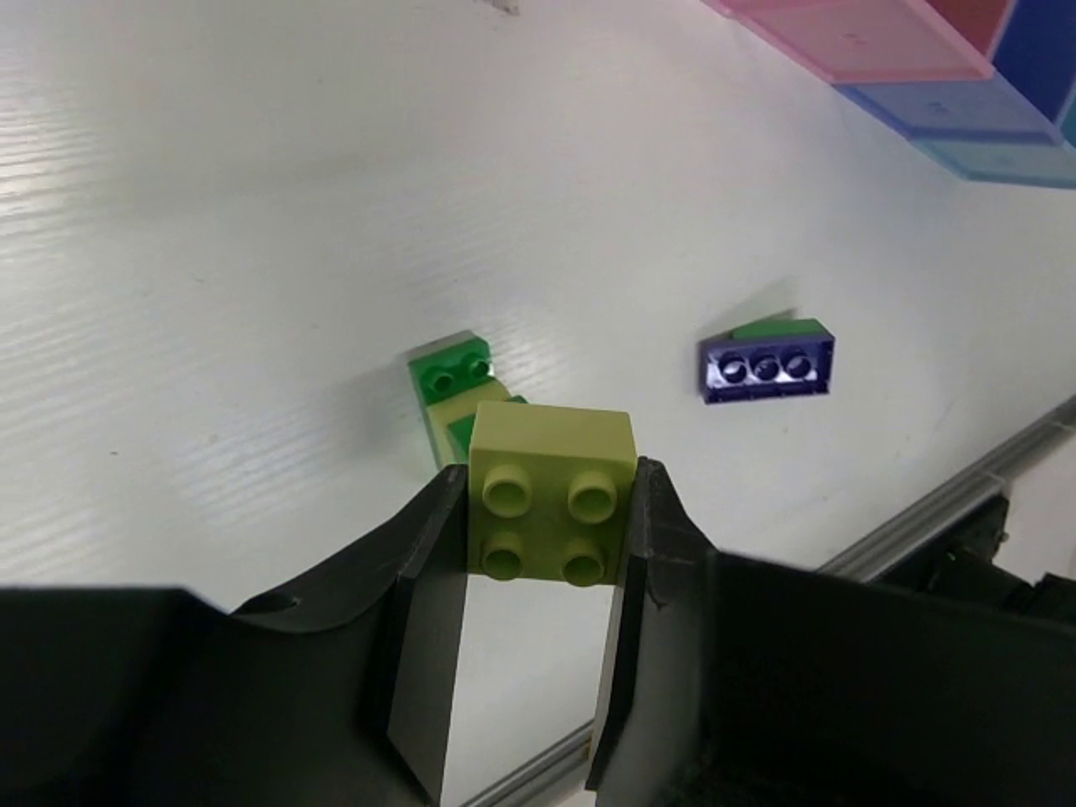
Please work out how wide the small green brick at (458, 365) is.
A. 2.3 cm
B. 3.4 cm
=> A
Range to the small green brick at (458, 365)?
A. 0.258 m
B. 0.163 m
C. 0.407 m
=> A
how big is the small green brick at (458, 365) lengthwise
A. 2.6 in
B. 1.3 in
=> B
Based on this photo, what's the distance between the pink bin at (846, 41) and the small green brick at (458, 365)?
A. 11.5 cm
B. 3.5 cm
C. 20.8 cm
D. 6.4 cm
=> C
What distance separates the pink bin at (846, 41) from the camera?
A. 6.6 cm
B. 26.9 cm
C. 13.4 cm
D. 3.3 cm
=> B
